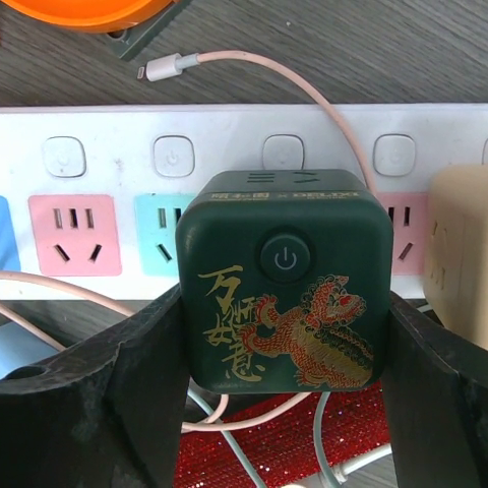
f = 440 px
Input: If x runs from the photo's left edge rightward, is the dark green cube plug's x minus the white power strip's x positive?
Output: yes
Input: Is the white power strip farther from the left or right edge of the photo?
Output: right
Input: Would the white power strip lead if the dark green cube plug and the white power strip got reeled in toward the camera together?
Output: no
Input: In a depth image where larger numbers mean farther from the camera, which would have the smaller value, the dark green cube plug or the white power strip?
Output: the dark green cube plug
